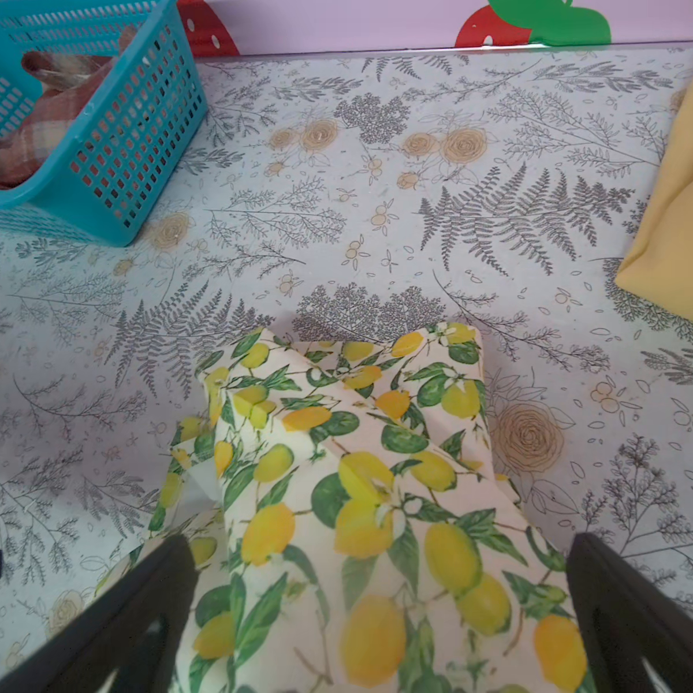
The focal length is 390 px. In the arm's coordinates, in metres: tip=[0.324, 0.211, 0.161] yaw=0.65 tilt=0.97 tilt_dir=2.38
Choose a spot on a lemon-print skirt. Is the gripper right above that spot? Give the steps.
Lemon-print skirt: at (382, 576)
Where the gripper would land: (409, 557)
Offset right in the image ≈ -0.009 m
Offset up in the image ≈ -0.006 m
Image right, in the arm's axes = (cos(yaw), sin(yaw)) = (cos(0.65), sin(0.65)) = (0.796, 0.605)
Image up, in the arm's axes = (-sin(yaw), cos(yaw)) = (-0.605, 0.796)
Move = offset right × image right + offset up × image up = -0.009 × (0.796, 0.605) + (-0.006) × (-0.605, 0.796) = (-0.004, -0.010) m
Target = tip + move = (0.324, 0.211) + (-0.004, -0.010) = (0.320, 0.201) m
Distance to move = √((-0.004)² + (-0.010)²) = 0.011 m
Lined up (within 0.02 m)? 0.011 < 0.02, so yes
